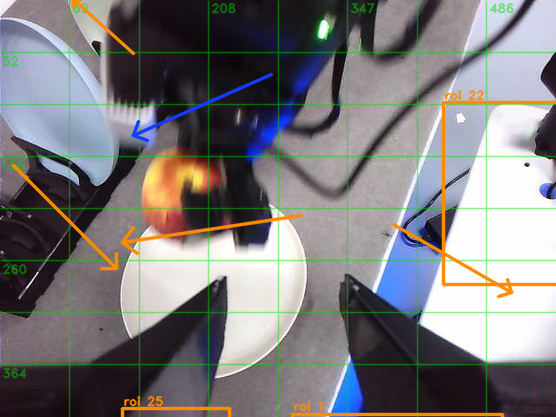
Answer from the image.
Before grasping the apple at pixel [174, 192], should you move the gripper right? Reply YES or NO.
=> NO
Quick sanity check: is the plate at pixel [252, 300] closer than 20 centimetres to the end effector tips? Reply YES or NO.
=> NO
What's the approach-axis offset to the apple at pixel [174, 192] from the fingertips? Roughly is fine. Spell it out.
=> Eleven centimetres
